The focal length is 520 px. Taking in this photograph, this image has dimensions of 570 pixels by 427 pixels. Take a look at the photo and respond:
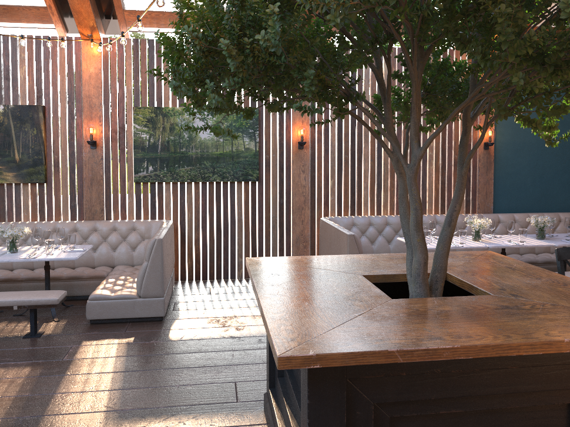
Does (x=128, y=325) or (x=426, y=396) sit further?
(x=128, y=325)

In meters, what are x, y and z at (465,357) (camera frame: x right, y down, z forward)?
(0.65, 0.52, 1.90)

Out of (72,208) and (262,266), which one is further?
(72,208)

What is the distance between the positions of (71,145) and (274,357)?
5.75 metres

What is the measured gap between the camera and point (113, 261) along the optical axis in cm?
667

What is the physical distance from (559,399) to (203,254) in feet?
17.8

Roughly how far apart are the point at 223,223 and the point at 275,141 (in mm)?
1334

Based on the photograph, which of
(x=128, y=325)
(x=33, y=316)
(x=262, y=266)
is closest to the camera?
(x=262, y=266)

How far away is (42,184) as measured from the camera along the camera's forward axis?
22.2 ft

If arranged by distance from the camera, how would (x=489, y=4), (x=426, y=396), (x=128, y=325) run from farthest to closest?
(x=128, y=325)
(x=426, y=396)
(x=489, y=4)

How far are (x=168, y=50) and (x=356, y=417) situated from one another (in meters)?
1.89

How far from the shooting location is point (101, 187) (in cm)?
685

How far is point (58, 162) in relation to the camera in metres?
6.75

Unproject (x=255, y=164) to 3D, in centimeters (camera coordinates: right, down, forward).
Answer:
(-40, -66, 703)

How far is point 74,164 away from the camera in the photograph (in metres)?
6.78

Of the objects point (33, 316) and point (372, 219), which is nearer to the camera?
point (33, 316)

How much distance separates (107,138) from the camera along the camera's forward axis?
6802mm

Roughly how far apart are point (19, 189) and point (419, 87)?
587 centimetres

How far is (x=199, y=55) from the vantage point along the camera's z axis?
2.38 metres

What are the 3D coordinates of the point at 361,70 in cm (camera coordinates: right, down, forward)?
(107, -200, 716)

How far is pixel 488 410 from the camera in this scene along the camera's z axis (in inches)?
86.9

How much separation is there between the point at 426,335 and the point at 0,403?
121 inches

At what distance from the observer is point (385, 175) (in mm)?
7367
